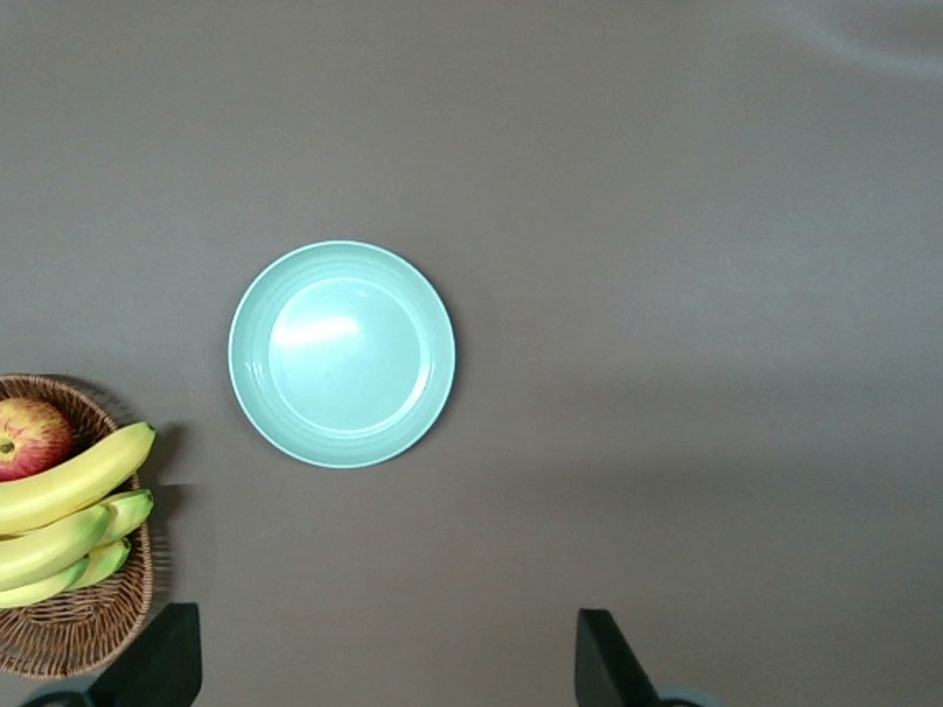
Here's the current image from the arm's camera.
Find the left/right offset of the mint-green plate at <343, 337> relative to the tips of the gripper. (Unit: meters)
0.068 m to the left
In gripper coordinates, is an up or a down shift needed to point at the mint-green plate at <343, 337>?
up
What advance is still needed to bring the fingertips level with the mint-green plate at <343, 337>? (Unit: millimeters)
420 mm
